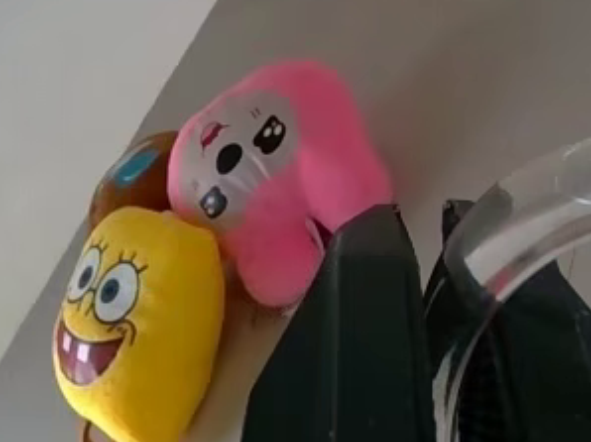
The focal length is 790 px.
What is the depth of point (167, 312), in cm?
28.4
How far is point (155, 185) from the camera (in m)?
0.352
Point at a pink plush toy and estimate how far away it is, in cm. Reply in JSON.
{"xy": [272, 165], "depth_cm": 29.4}
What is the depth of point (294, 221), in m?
0.295
